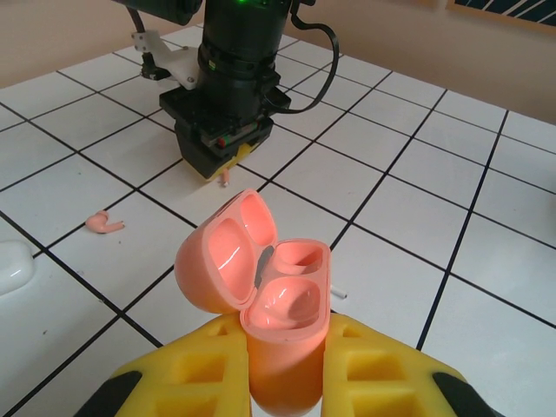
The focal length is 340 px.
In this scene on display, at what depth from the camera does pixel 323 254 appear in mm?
110

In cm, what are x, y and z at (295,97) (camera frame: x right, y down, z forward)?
(3.0, -17.1, 52.1)

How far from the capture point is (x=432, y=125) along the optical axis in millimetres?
497

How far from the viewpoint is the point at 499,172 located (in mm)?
431

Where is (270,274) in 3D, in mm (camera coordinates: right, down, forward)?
(-2, 18, 99)

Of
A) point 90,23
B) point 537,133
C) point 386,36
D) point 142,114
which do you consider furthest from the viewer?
point 386,36

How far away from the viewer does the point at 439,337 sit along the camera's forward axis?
269mm

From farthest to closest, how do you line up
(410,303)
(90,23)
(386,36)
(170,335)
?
(386,36), (90,23), (410,303), (170,335)

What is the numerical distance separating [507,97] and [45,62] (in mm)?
763

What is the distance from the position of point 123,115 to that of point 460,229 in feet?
1.409

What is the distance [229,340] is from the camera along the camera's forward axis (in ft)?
0.242

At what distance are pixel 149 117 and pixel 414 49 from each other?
499 millimetres

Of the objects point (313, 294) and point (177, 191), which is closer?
point (313, 294)

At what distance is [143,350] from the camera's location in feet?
0.803

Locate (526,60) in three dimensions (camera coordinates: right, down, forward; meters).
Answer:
(0.411, -0.247, 0.560)

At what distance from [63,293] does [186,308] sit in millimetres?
98

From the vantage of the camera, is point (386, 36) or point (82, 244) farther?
point (386, 36)

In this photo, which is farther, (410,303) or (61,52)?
(61,52)

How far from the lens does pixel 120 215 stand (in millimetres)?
330

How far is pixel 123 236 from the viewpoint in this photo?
31.3 cm

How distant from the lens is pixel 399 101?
54.1 centimetres

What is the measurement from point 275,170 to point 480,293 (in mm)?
237

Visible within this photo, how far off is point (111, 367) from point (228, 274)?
203 mm
